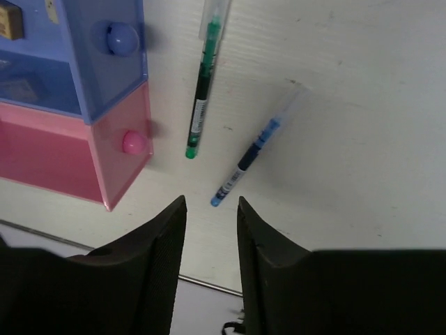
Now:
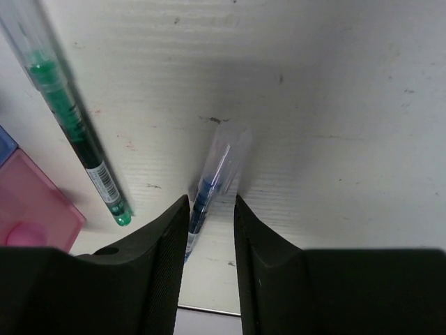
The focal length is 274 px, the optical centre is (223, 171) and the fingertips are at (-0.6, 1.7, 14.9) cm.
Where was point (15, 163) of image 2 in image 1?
[138, 91]
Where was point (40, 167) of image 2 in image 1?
[150, 99]
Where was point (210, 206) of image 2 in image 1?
[260, 151]
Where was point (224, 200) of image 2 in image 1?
[273, 145]
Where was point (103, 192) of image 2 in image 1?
[196, 122]
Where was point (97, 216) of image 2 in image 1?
[165, 152]
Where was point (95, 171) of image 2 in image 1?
[202, 102]
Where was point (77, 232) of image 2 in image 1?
[141, 168]
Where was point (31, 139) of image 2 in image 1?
[160, 76]
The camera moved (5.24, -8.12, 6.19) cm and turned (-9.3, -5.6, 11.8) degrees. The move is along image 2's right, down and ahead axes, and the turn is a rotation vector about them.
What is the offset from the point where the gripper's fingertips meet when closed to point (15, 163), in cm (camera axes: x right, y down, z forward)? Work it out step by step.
Match in image 1: (138, 91)
Lens distortion: small
Corrected for the turn = (138, 91) rotated by (9.3, 5.6, -11.8) degrees = (143, 61)
Shift in x = 143 − 15 = 128 px
Pixels from centre = 143 − 223 = -80 px
Depth = (focal length × move right − pixels from centre × move ahead) ÷ shift = (274 × 5.24 − (-80) × 6.19) ÷ 128 = (1435.76 − (-495.2)) ÷ 128 = 1930.96 ÷ 128 = 15.1 cm
Right of the camera ≈ -11.6 cm
Down from the camera ≈ -0.5 cm
From the fingertips = (right, down, depth) − fingertips = (-11.6, -0.5, 15.1) − (-0.6, 1.7, 14.9) = (-11.0, -2.2, 0.2) cm
Would closing now pinch that exact spot? no
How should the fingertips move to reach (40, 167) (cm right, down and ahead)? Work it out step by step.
Match in image 1: (150, 99)
Lens distortion: small
Corrected for the turn = (150, 99) rotated by (9.3, 5.6, -11.8) degrees = (157, 66)
Shift in x = 157 − 40 = 117 px
Pixels from centre = 157 − 223 = -66 px
Depth = (focal length × move right − pixels from centre × move ahead) ÷ shift = (274 × 5.24 − (-66) × 6.19) ÷ 117 = (1435.76 − (-408.54)) ÷ 117 = 1844.3 ÷ 117 = 15.8 cm
Right of the camera ≈ -10.7 cm
Down from the camera ≈ -0.3 cm
From the fingertips = (right, down, depth) − fingertips = (-10.7, -0.3, 15.8) − (-0.6, 1.7, 14.9) = (-10.1, -2.0, 0.9) cm
Would closing now pinch that exact spot? no
